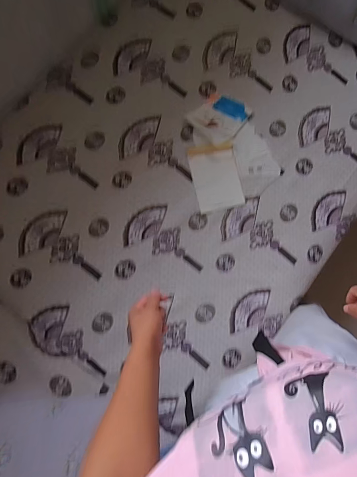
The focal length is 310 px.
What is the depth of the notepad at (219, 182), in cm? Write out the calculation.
Edge pixels: (208, 144), (224, 209)
Real size ≈ 18.2 cm
Size in pixels = √((224 - 208)² + (209 - 144)²) = 67 px
Distance = focal length × real size / size in pixels = 310 × 18.2 / 67 = 84.2 cm
